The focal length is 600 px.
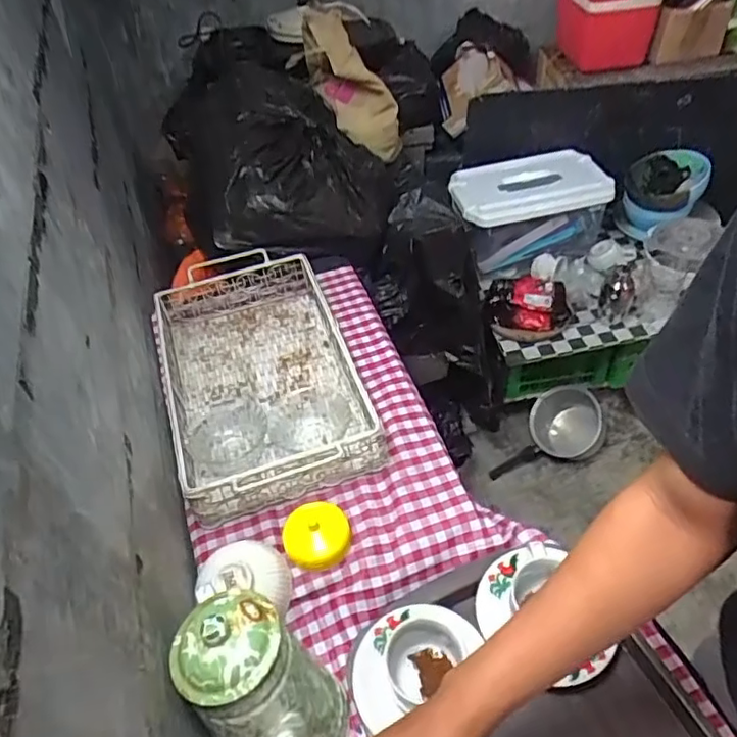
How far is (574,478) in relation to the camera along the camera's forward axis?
165.6cm

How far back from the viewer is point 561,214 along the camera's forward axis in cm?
154.8

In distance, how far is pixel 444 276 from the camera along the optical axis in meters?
1.25

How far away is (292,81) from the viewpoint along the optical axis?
126.4 centimetres

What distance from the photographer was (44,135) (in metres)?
0.68

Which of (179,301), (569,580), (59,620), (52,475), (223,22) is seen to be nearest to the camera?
(59,620)

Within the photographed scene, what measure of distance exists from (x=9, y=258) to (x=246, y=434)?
17.82 inches

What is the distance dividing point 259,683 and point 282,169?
846 millimetres

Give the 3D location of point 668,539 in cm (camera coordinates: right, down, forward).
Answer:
(21.2, 12.1, 42.2)

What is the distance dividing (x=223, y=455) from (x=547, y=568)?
452 mm

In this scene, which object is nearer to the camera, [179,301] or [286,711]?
[286,711]

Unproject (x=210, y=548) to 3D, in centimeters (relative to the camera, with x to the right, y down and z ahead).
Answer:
(-19.3, 22.1, 73.1)

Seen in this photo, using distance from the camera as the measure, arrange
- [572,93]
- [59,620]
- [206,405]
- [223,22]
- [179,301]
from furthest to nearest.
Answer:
[572,93] > [223,22] > [179,301] > [206,405] > [59,620]

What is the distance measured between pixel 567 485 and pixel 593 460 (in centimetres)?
10.7

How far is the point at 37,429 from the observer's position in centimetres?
39.6

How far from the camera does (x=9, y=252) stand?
1.493 feet

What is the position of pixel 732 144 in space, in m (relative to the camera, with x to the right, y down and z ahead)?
(1.035, -0.638, 1.699)

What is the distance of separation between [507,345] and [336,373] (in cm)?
66.1

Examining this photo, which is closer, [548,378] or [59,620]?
[59,620]

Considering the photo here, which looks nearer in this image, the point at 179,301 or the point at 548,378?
the point at 179,301

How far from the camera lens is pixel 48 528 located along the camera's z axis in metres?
0.37

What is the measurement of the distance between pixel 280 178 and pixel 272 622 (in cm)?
77.5

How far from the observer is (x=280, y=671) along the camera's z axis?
507 mm
